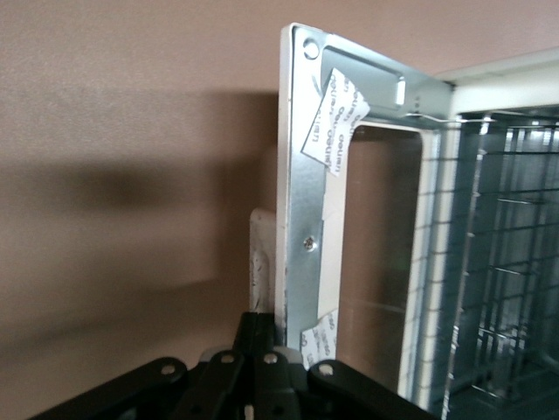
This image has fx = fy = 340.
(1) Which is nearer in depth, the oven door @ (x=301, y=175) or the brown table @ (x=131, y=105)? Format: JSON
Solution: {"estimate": "oven door"}
